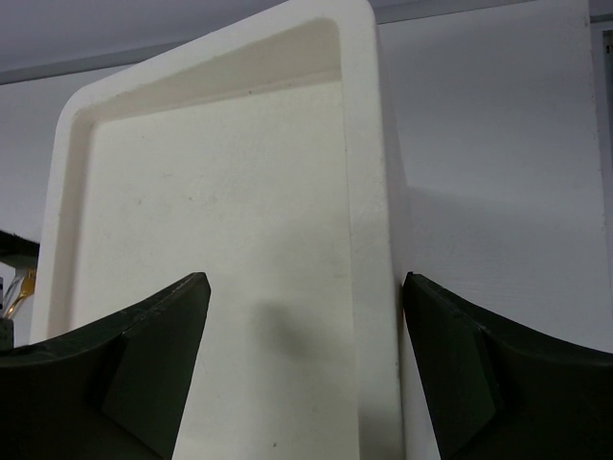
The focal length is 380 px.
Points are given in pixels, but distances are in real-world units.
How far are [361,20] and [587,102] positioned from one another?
1.119 ft

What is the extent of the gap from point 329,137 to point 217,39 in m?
0.071

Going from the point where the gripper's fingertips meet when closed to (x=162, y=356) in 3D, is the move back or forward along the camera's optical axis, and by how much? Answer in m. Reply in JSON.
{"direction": "back", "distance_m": 0.045}

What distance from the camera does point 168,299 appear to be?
0.111m

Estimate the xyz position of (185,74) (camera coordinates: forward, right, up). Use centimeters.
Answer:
(19.2, -6.0, 7.9)

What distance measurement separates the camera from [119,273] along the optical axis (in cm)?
20.1

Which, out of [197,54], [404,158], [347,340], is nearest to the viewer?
[347,340]

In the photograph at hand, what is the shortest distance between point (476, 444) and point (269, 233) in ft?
0.386

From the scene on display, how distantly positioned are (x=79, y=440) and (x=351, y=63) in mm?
141

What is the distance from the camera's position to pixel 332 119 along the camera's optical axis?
17.7 cm

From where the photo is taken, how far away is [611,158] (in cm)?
36.7

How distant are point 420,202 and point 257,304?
0.273 meters

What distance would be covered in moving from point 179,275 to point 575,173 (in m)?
0.372

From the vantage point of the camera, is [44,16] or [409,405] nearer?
[409,405]

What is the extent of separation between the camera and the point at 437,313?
4.21 inches

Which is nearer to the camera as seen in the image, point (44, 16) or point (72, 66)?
point (44, 16)

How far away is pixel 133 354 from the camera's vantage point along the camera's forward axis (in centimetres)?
8.8

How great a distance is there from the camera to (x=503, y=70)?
395mm

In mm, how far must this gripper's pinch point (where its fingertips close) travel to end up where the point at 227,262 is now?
49

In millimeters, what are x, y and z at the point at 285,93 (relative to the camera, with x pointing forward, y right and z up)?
(187, -9, 67)

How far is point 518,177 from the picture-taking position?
0.372 m

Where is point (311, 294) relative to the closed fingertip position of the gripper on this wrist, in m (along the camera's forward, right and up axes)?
(0.016, 0.004, -0.008)

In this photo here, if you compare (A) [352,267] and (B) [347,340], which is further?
(B) [347,340]

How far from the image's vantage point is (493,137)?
0.386 m

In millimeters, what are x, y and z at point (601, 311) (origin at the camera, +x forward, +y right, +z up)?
(334, 267, -75)

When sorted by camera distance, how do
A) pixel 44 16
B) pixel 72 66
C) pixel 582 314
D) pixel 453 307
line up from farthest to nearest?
pixel 72 66
pixel 44 16
pixel 582 314
pixel 453 307

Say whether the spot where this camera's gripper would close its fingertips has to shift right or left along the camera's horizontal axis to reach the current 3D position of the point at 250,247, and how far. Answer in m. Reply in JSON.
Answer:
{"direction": "left", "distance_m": 0.025}
